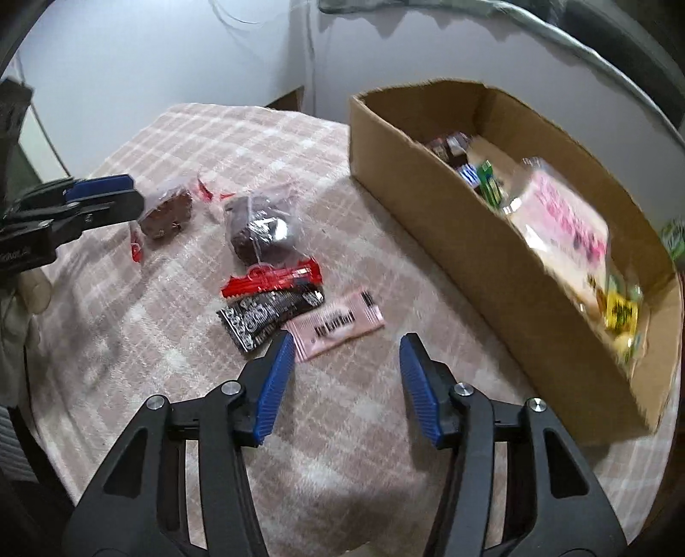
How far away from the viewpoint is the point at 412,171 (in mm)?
120

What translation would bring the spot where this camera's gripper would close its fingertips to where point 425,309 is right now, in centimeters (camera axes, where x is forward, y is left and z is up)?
(0.5, -4.2, 1.6)

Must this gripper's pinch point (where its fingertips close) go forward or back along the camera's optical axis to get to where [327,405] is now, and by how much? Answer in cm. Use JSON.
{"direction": "back", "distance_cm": 2.0}

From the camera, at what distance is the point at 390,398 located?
0.111 meters

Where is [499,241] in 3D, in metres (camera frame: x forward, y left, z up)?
(0.090, -0.061, 0.012)

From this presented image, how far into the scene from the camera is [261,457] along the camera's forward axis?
0.094 metres

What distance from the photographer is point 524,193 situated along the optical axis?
0.124 metres

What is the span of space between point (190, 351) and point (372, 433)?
0.101 metres

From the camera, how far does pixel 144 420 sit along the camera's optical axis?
2.04 inches

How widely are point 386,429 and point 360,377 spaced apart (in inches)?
1.11

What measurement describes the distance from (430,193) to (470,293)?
5.7 cm

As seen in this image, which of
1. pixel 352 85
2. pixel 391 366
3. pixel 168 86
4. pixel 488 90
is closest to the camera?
pixel 391 366

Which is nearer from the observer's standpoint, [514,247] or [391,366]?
[514,247]

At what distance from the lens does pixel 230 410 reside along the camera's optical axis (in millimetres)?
65

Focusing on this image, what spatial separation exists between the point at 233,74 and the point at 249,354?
0.557 meters

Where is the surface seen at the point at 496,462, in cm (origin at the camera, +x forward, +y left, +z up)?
(8.9, -7.7, -9.6)

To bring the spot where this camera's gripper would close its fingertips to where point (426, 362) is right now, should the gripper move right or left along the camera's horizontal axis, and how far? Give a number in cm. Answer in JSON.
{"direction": "right", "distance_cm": 3.0}

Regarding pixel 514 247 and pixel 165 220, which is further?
pixel 165 220

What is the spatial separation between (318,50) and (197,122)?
1.541 feet

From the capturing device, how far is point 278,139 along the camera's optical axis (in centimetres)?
21.7

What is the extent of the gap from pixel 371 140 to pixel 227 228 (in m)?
0.100

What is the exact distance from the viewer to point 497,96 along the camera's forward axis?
0.178 m

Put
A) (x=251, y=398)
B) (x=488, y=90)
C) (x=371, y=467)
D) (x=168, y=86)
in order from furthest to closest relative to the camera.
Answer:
(x=168, y=86), (x=488, y=90), (x=371, y=467), (x=251, y=398)

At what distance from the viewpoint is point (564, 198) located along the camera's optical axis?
124mm

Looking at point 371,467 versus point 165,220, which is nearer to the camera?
point 371,467

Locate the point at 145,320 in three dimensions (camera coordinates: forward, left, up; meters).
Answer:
(0.127, 0.122, -0.030)

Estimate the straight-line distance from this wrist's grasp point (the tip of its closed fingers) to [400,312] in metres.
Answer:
0.032
